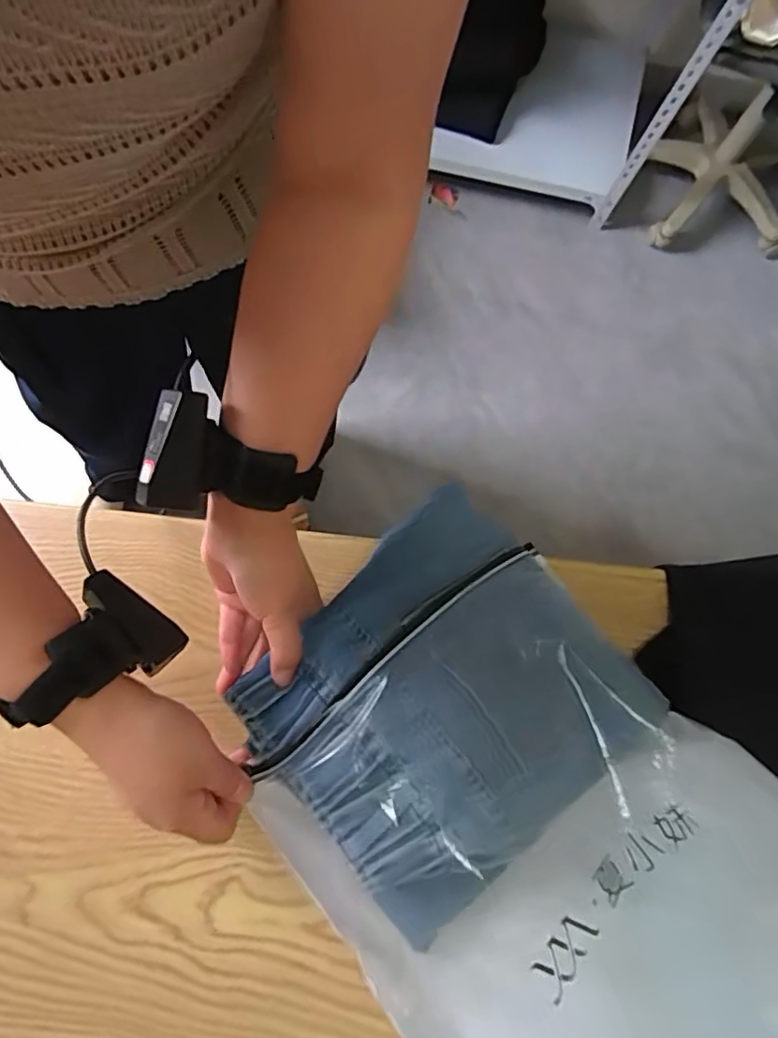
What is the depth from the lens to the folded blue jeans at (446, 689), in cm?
37.5
